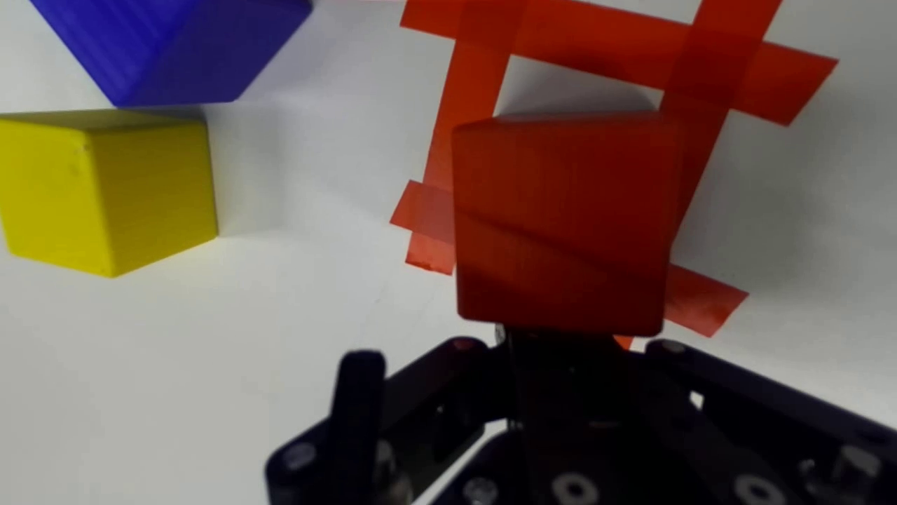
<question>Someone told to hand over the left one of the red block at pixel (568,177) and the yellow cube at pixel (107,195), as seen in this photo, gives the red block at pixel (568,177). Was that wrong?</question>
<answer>yes</answer>
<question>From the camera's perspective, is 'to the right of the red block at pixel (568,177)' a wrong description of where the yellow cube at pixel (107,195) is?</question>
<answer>yes</answer>
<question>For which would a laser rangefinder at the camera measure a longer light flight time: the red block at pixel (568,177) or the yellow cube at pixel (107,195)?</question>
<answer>the yellow cube</answer>
